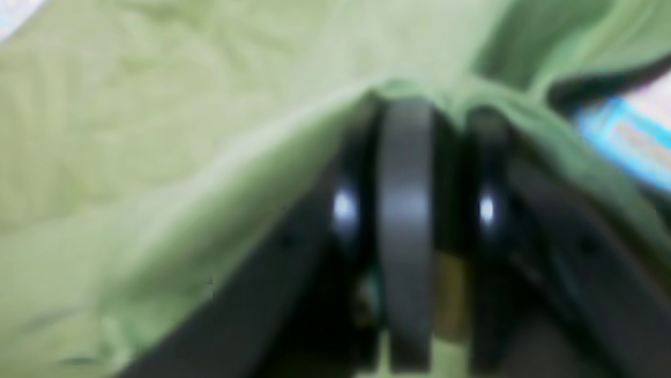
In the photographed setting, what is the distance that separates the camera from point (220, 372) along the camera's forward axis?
0.066 metres

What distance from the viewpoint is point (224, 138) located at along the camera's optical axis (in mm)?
299

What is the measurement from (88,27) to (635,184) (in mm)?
344

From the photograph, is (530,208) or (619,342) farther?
(530,208)

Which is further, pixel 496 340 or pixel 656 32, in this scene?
pixel 656 32

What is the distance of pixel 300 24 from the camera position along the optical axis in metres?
0.266

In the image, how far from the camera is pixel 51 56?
43.6 centimetres

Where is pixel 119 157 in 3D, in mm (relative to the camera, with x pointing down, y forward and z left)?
(-17, 361, 113)

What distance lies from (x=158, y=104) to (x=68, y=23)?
0.414 ft

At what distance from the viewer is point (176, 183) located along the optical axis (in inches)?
12.73

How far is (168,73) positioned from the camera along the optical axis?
0.339 metres

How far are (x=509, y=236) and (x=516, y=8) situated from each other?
89 mm

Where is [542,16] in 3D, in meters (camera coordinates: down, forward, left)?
(-0.044, 0.157, -0.053)

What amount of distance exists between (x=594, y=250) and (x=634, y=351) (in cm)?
1.7

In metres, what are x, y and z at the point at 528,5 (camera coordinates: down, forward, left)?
(-0.047, 0.155, -0.049)

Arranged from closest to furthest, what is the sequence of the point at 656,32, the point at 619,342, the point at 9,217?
1. the point at 619,342
2. the point at 656,32
3. the point at 9,217

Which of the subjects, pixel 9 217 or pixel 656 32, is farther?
pixel 9 217

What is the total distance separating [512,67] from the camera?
0.159 meters

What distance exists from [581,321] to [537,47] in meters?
0.109

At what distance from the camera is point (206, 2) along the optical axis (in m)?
0.320

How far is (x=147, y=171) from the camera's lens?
0.341 meters

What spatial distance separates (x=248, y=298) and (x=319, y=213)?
1.8 centimetres

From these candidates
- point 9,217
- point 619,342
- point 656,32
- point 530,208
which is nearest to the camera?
point 619,342
